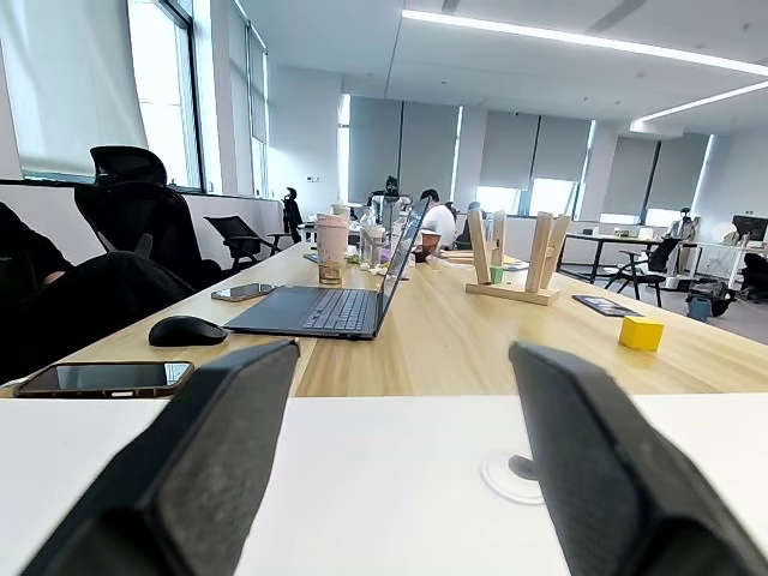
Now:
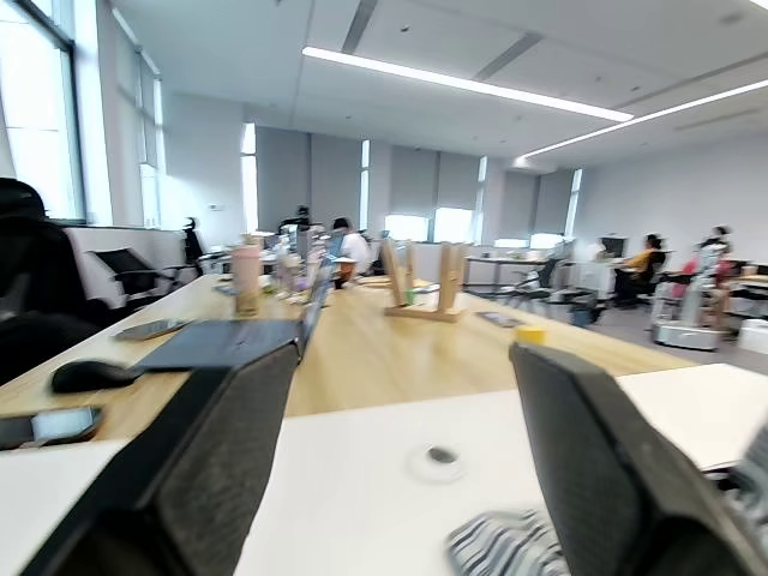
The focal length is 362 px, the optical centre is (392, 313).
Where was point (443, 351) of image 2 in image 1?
[532, 338]
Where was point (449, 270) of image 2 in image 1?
[543, 247]
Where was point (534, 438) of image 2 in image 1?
on the gripper
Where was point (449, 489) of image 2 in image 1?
[533, 508]
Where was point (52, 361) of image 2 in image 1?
[157, 315]
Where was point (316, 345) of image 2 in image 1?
[393, 319]
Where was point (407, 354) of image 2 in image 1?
[489, 339]
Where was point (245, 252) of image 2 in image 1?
[329, 222]
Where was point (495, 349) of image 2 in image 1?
[594, 340]
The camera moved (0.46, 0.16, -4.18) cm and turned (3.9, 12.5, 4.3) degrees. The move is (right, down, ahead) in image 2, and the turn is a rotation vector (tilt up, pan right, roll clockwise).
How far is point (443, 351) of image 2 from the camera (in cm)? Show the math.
Same point in image 1: (532, 338)
Lens distortion: small
With the camera's turn undone = (532, 338) rotated by (-3.9, -12.5, -4.3) degrees = (450, 354)
Disparity in x = 450 − 443 = 7 px, too small to triangulate
Depth ≈ 66.0 cm
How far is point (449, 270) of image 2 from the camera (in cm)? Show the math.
Same point in image 1: (543, 247)
Lens distortion: small
With the camera's turn undone = (543, 247) rotated by (-3.9, -12.5, -4.3) degrees = (452, 268)
Disparity in x = 452 − 449 = 3 px, too small to triangulate
Depth ≈ 91.3 cm
